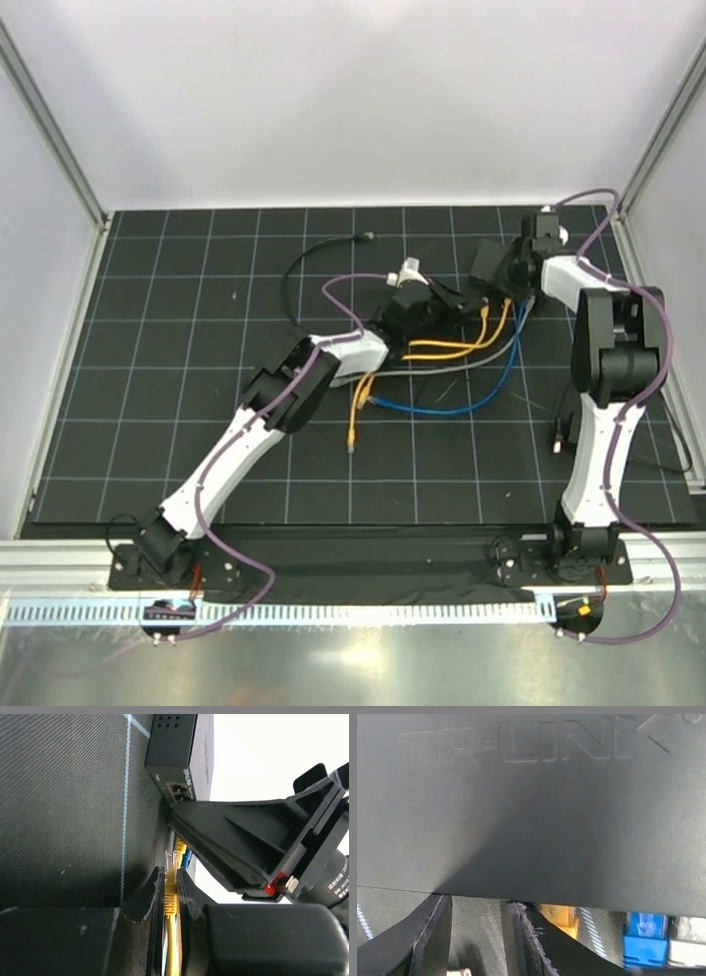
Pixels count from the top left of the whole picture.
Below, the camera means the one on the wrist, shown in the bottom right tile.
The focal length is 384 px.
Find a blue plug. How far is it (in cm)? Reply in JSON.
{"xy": [647, 936], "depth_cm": 12.6}
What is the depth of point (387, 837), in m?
0.135
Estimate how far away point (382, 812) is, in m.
0.132
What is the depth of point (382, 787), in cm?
12.9
